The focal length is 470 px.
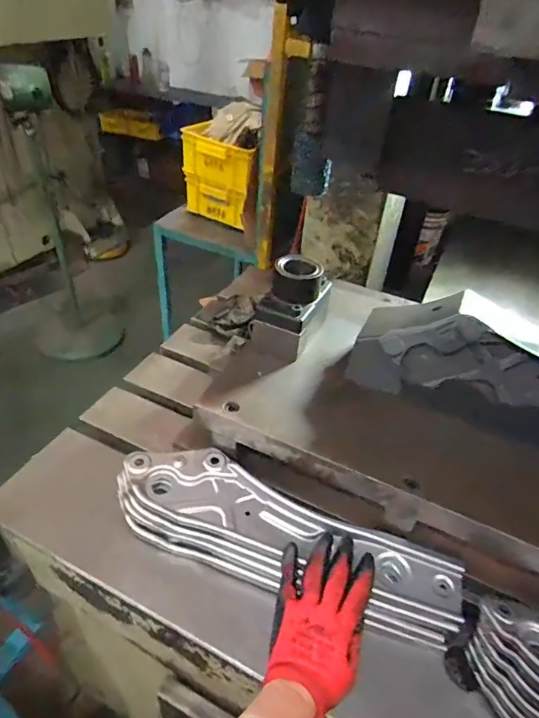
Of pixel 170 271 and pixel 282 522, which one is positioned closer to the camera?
pixel 282 522

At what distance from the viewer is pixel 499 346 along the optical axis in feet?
1.919

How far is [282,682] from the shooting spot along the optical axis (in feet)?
1.529

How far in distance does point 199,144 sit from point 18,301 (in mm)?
1393

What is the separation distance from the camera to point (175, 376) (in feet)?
2.838

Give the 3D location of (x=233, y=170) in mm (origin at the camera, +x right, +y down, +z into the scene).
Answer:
(-116, -607, 1523)

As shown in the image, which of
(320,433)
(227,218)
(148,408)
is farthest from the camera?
(227,218)

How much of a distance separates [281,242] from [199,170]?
17.80 inches

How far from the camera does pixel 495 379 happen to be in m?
0.599

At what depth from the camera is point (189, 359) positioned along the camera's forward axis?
0.897 meters

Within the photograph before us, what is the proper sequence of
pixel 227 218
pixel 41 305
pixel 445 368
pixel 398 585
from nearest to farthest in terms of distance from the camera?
pixel 398 585
pixel 445 368
pixel 227 218
pixel 41 305

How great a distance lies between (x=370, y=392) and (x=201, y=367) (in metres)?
0.342

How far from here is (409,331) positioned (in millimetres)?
620

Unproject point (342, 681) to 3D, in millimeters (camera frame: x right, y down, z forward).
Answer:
(74, 327, 479)

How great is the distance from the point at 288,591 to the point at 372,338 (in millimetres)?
336

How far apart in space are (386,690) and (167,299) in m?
1.455

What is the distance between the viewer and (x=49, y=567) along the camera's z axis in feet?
2.094

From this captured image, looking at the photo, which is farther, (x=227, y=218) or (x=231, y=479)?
(x=227, y=218)

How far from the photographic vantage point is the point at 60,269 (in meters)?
2.430

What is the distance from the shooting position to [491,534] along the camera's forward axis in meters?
0.544

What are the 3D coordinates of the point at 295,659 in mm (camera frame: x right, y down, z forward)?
(27, 304, 478)

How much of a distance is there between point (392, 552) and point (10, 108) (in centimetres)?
207.8
